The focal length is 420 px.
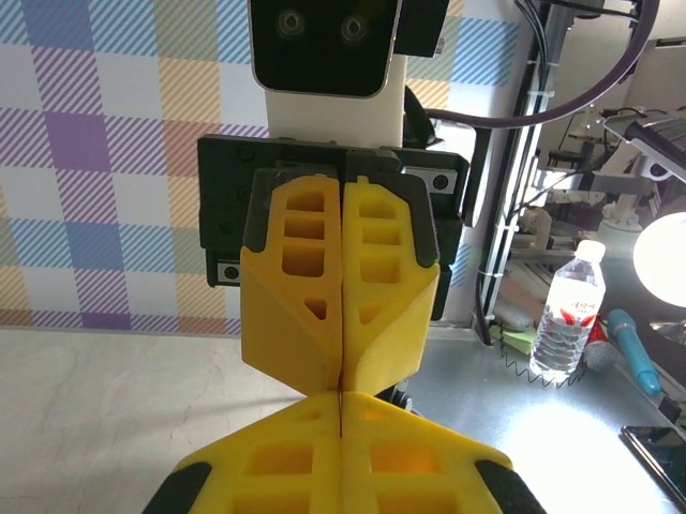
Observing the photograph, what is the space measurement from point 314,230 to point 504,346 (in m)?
0.71

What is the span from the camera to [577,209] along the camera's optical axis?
3.909ft

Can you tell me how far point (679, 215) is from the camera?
56.3 cm

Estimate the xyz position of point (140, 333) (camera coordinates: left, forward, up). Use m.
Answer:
(0.335, 0.716, -0.128)

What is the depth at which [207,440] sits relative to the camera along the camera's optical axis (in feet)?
1.68

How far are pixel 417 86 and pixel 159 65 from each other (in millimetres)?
383

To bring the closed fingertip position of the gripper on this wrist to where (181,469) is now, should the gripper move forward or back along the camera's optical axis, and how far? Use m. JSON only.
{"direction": "back", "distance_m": 0.030}

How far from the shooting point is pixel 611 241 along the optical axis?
1.14 metres

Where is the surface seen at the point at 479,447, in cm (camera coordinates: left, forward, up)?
(-2.3, 6.8, -3.1)

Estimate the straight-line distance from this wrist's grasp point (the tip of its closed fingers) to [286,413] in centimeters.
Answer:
1.7

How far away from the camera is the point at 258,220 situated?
114mm

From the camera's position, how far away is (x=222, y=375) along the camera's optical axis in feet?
2.04

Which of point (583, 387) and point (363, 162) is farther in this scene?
point (583, 387)

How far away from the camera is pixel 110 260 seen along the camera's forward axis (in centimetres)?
73.2

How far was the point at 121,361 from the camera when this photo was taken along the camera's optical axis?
631 millimetres

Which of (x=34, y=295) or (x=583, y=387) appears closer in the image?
(x=583, y=387)

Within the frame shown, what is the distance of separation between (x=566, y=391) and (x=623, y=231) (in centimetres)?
69.2

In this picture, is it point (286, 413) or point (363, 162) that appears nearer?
point (286, 413)

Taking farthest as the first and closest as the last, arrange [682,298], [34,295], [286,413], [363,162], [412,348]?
[34,295] → [682,298] → [363,162] → [412,348] → [286,413]

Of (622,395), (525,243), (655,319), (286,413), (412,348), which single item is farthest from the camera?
(525,243)

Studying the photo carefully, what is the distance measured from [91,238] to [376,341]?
2.483 feet

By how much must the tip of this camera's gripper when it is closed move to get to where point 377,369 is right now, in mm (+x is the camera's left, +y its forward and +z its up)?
(-9, 4, 10)

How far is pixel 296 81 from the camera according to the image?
0.13 metres

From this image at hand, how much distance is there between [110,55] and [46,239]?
0.33 m

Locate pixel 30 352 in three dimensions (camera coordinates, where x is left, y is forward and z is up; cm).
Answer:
(46.6, 63.3, -14.4)

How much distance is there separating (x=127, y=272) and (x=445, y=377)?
0.57 metres

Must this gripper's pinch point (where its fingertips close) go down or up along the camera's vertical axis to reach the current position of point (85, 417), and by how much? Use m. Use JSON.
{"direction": "down", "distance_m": 0.166}
